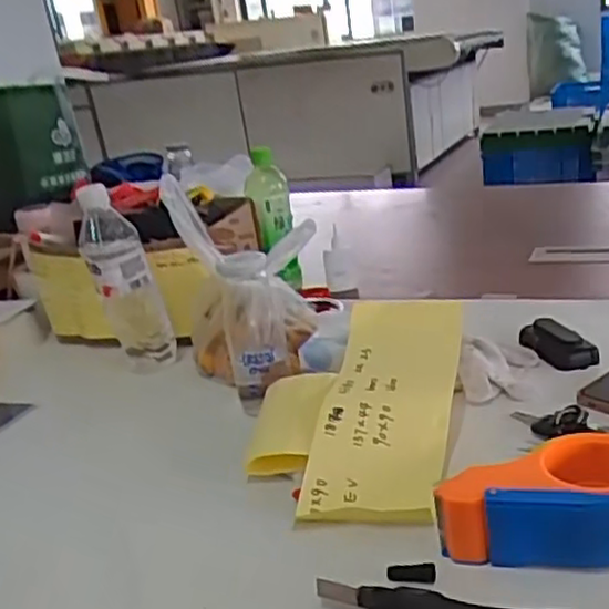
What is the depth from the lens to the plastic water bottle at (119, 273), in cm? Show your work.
Edges: (87, 185), (156, 365)
Real size across the line of sight ≈ 22.7 cm
Apparent size = √((156 - 87)² + (365 - 185)²) = 193 px
Focal length ≈ 780 px
Depth = focal length × real size / apparent size = 780 × 22.7 / 193 = 91.7 cm
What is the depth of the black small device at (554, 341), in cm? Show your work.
Edges: (527, 324), (588, 367)
Real size across the line of sight ≈ 8.4 cm
Apparent size = √((588 - 527)² + (367 - 324)²) = 75 px
Depth = focal length × real size / apparent size = 780 × 8.4 / 75 = 87.4 cm
